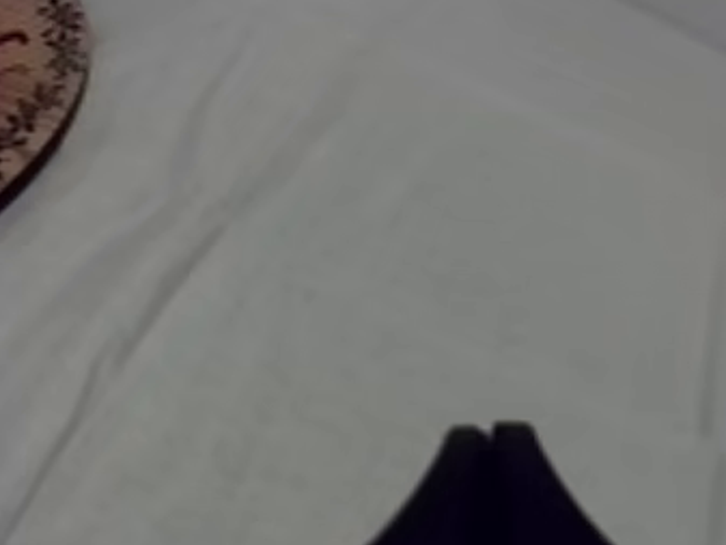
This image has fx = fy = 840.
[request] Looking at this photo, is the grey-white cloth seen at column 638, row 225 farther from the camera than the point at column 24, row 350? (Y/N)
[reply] Y
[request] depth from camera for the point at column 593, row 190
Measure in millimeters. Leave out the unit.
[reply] 426
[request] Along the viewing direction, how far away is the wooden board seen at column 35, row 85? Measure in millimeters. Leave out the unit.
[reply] 417
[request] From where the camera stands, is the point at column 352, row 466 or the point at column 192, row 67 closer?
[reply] point at column 352, row 466
